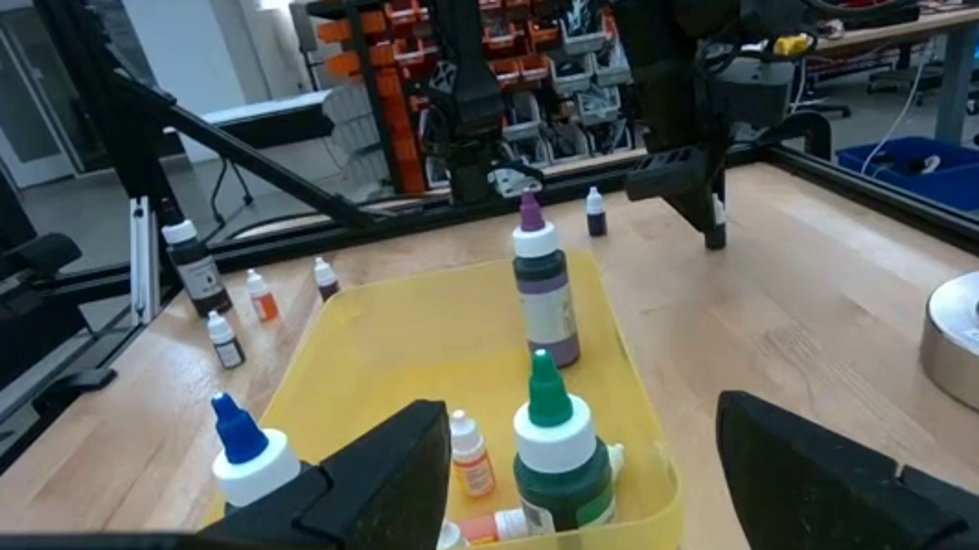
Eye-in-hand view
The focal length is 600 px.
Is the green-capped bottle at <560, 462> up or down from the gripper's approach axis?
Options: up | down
down
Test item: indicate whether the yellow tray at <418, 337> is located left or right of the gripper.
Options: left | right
left
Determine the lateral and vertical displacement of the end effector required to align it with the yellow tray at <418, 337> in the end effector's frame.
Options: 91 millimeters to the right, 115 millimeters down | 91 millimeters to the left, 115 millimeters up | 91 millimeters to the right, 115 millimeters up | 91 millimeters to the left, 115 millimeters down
91 millimeters to the left, 115 millimeters down
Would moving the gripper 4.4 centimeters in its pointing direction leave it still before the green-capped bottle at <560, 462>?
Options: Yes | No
Yes
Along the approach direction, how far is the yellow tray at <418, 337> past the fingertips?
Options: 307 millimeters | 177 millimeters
307 millimeters
